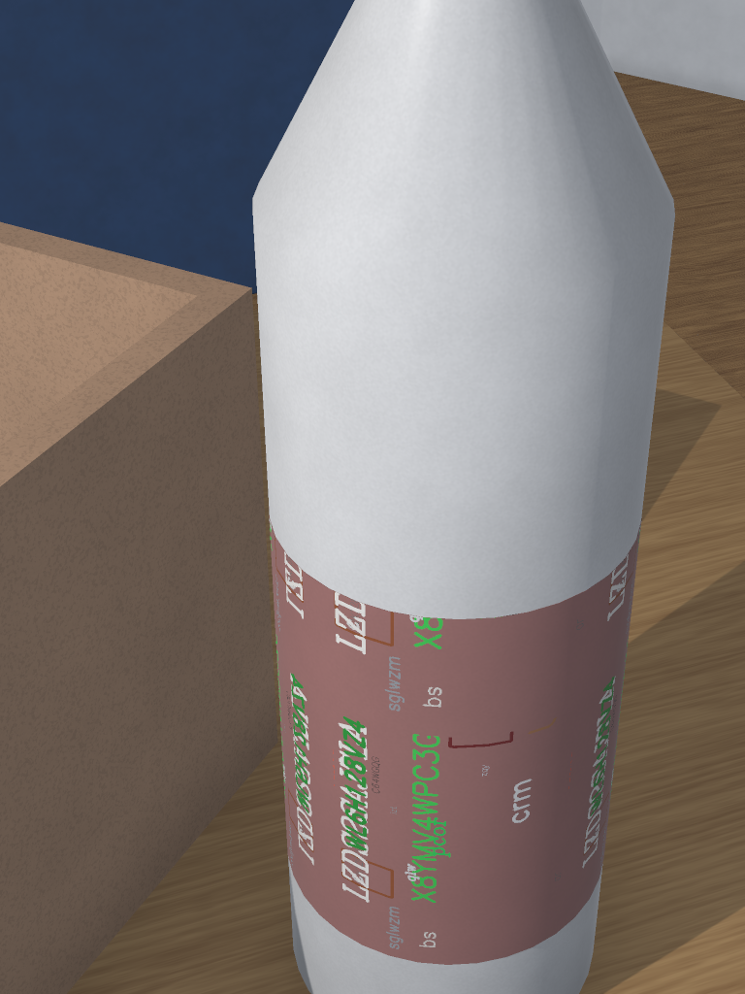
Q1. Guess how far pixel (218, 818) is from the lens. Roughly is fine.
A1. 508 mm.

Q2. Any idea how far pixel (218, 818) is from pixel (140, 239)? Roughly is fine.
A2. 2130 mm.

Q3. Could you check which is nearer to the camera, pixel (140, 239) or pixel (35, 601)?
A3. Pixel (35, 601).

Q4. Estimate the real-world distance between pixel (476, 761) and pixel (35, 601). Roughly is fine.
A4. 112 mm.

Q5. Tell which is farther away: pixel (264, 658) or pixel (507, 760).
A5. Pixel (264, 658).

